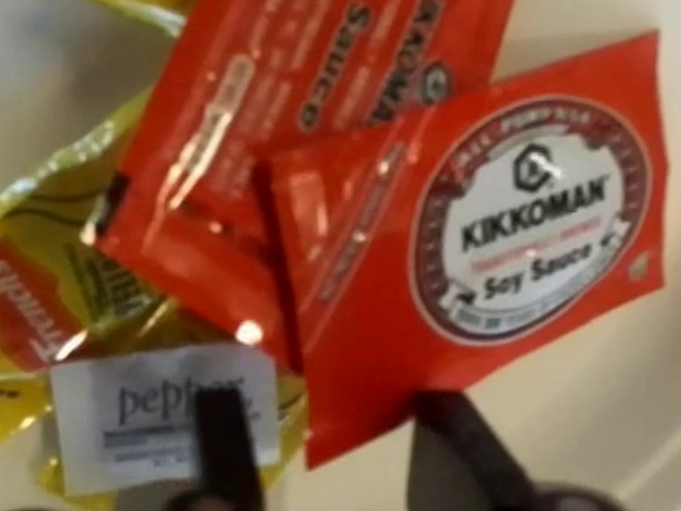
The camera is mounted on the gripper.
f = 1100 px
**Tell me the distance from the viewpoint to the spot at column 111, row 317.
a) 16.4 cm
b) 29.8 cm**
a) 16.4 cm

**how far apart the orange sachet at column 523, row 229 and the white pepper packet at column 120, row 420
a) 24.5 cm
b) 16.0 cm
c) 10.4 cm
d) 6.8 cm**
d) 6.8 cm

**Is the spot at column 654, row 27 farther from the camera than the spot at column 266, row 150, or is it the other way around?
a) the spot at column 266, row 150
b) the spot at column 654, row 27**
b) the spot at column 654, row 27

**The white pepper packet at column 120, row 420 is less than 10 cm from camera, true?
a) No
b) Yes**
a) No

**Distance of the spot at column 129, row 342 from the lens?
a) 38.9 cm
b) 25.4 cm
c) 16.6 cm**
c) 16.6 cm

**Tell me the distance between the camera and the orange sachet at column 523, row 229.
a) 83.2 cm
b) 17.4 cm
c) 49.4 cm
d) 29.4 cm**
b) 17.4 cm

**What's the distance from my viewpoint to the spot at column 290, row 139?
a) 7.8 cm
b) 15.5 cm**
b) 15.5 cm

**Say the depth of the spot at column 439, row 144.
a) 7.7 cm
b) 16.3 cm**
b) 16.3 cm

